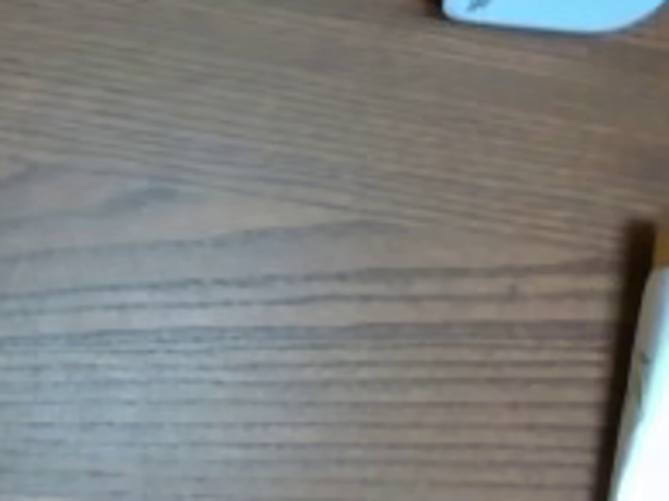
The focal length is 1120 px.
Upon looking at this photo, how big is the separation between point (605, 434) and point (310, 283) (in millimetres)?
128

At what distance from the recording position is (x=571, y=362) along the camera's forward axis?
0.47 meters

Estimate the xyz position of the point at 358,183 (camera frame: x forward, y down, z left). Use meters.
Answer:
(0.452, -0.026, -0.007)

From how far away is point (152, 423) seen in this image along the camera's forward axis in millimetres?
400

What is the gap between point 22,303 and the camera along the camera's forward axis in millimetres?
391

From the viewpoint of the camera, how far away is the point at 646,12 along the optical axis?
488 millimetres

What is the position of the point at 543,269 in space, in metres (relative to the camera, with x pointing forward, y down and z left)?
(0.475, 0.007, -0.078)

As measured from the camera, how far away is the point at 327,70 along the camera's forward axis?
0.46 meters

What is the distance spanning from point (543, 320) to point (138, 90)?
181 millimetres

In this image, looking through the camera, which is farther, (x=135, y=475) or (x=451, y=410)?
(x=451, y=410)

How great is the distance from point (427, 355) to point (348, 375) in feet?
0.11

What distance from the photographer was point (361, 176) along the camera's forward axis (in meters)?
0.45

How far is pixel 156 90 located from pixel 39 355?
0.11m

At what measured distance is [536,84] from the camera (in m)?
0.49

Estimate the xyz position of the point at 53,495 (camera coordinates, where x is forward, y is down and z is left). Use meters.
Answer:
(0.381, 0.086, 0.097)

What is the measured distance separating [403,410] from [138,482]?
105mm

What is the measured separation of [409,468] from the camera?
1.427 ft

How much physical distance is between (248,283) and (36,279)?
0.08 m

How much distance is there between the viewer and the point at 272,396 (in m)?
0.42
